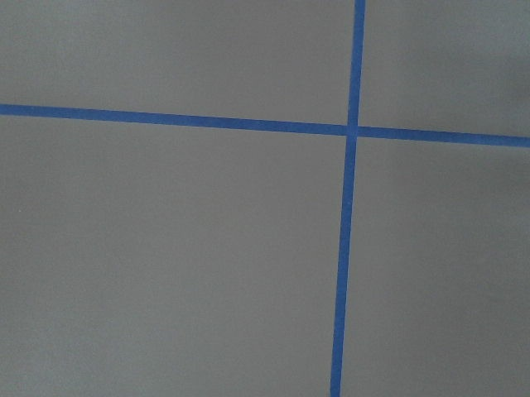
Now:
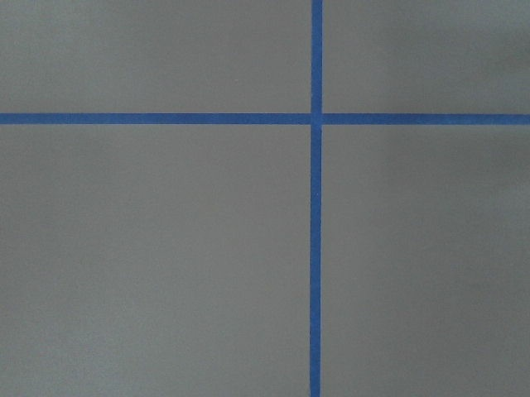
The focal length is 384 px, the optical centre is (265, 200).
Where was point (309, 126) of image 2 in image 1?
[344, 137]
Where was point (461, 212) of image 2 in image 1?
[484, 228]
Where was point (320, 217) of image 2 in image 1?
[349, 225]
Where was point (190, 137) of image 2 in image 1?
[230, 141]
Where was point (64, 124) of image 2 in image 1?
[110, 121]
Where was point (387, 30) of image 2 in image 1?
[423, 51]
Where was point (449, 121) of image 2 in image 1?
[477, 141]
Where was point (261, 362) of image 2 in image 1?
[284, 362]
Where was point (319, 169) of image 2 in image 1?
[351, 179]
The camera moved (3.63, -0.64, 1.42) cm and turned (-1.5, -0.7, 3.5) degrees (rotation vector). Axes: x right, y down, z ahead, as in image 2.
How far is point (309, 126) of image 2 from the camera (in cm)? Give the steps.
Match in image 1: (344, 137)
Lens distortion: small
With the camera's turn undone = (344, 137) rotated by (1.5, 0.7, -3.5) degrees = (345, 122)
Parallax in x = 345 − 309 = 36 px
Pixels from centre = 345 − 265 = 80 px
Depth = (focal length × move right − pixels from centre × move ahead) / parallax = (384 × 3.63 − 80 × 1.42) / 36 = (1393.92 − 113.6) / 36 = 1280.32 / 36 = 35.6 cm
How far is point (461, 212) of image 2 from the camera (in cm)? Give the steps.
Match in image 1: (484, 228)
Lens distortion: small
With the camera's turn undone = (484, 228) rotated by (1.5, 0.7, -3.5) degrees = (491, 204)
Parallax in x = 491 − 461 = 30 px
Pixels from centre = 491 − 265 = 226 px
Depth = (focal length × move right − pixels from centre × move ahead) / parallax = (384 × 3.63 − 226 × 1.42) / 30 = (1393.92 − 320.92) / 30 = 1073 / 30 = 35.8 cm
